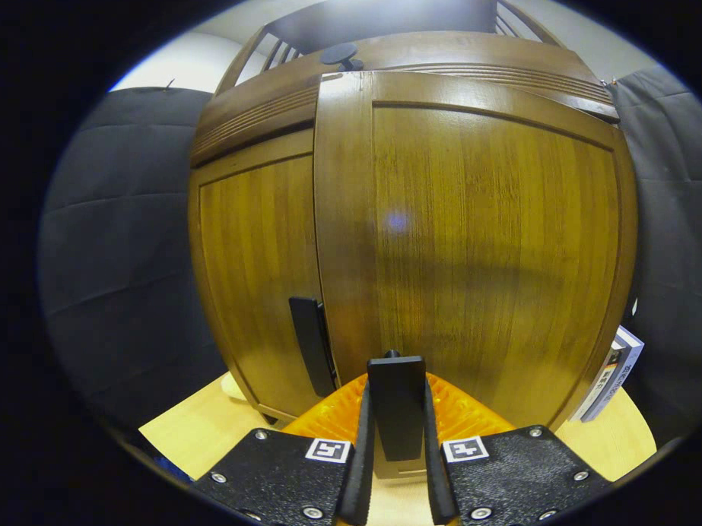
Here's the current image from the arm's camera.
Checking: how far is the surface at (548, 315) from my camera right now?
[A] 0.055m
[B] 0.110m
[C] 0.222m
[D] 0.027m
B
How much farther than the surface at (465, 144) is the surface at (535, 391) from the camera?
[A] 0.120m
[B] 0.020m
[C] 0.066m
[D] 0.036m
B
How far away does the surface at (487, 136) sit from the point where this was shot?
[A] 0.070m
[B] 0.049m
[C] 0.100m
C
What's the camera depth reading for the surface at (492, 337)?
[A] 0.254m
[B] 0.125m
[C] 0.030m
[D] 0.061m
B
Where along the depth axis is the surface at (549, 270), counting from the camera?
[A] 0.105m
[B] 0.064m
A
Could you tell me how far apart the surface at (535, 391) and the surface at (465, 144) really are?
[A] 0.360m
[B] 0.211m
B
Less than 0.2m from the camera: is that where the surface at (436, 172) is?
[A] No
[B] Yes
B
